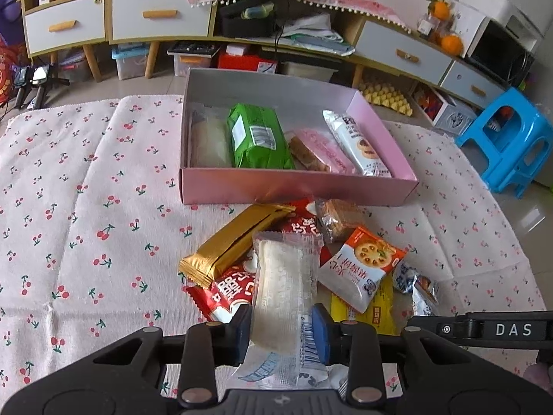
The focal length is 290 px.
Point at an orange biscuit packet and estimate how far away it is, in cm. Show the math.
Location: (353, 274)
Edges: (338, 251), (380, 281)
Size in pixels = √((380 - 338)² + (281 - 251)²) = 52 px
Physical size ≈ 4.3 cm
Distance from the camera = focal length · physical size / size in pixels = 290 · 4.3 / 52 = 24.0 cm
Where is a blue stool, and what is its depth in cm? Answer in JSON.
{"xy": [516, 150], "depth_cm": 89.6}
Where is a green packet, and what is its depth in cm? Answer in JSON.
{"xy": [258, 142], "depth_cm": 24.8}
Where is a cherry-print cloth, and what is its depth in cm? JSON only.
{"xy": [84, 227], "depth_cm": 21.7}
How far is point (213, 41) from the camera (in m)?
0.882
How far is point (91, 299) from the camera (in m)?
0.187
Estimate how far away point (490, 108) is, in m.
1.003
